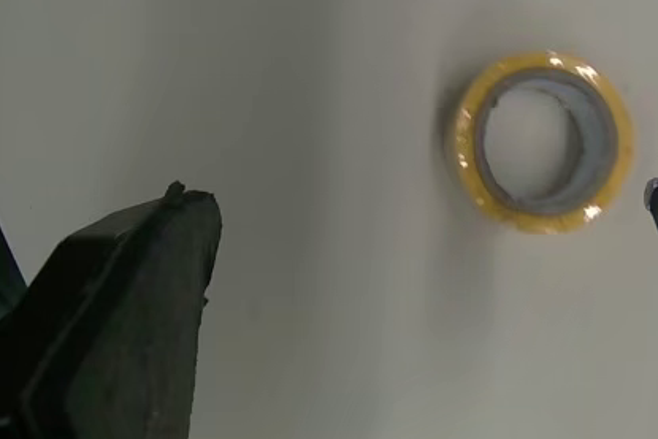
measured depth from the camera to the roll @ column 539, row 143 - 16 cm
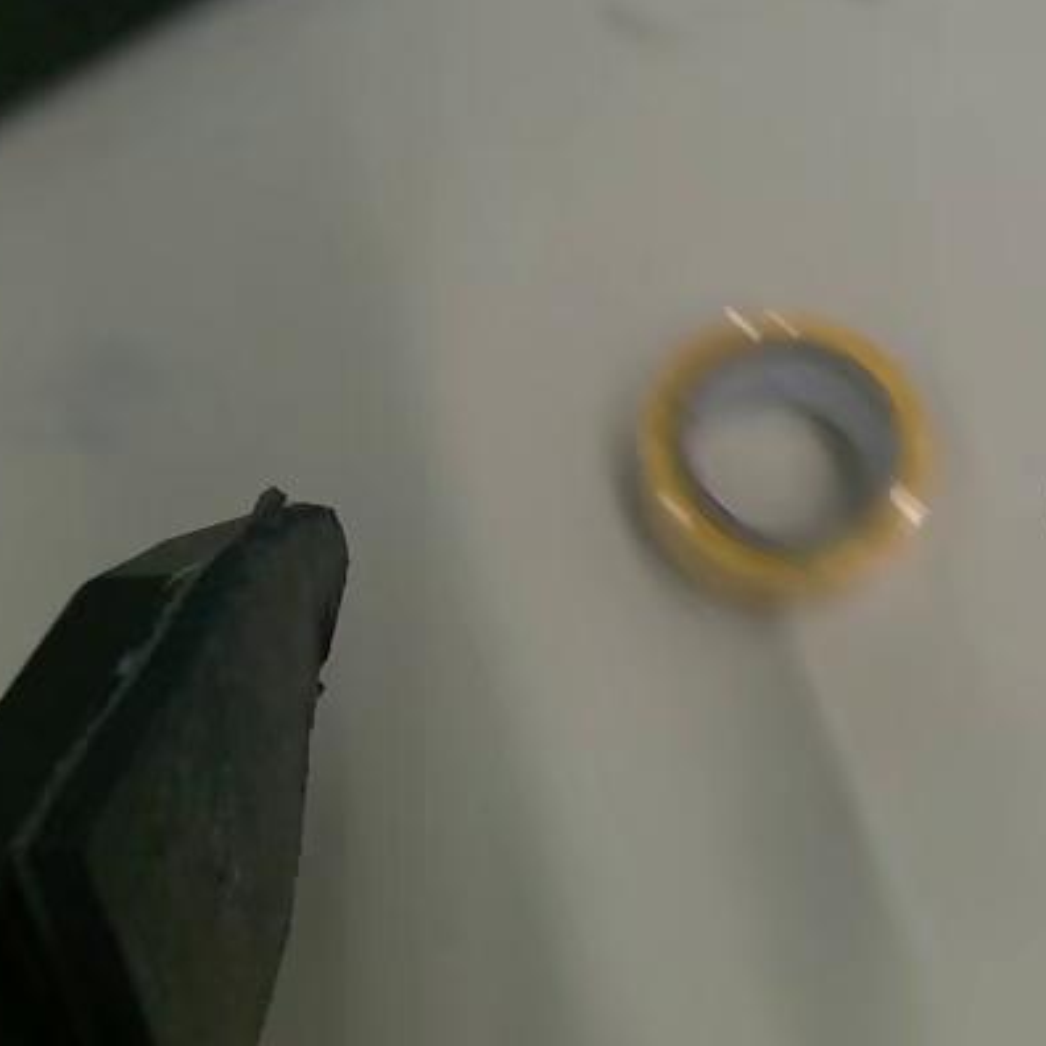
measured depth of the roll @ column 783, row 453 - 16 cm
